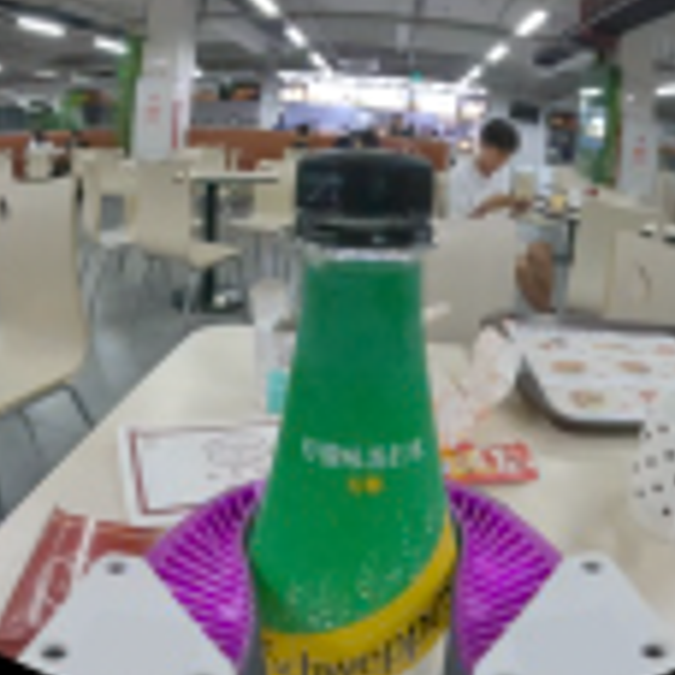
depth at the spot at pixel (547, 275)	227.0 cm
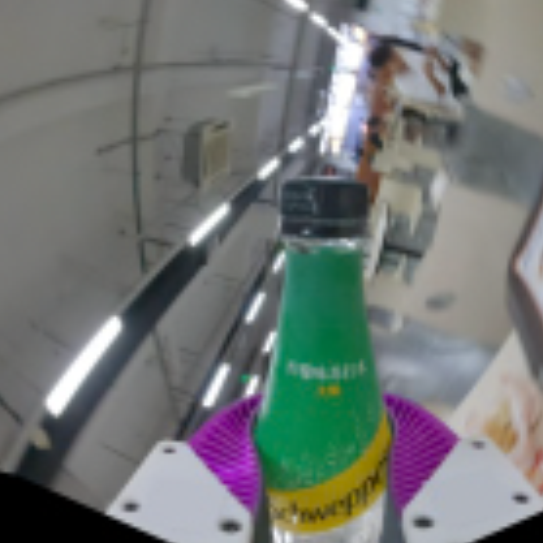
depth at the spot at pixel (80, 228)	308.9 cm
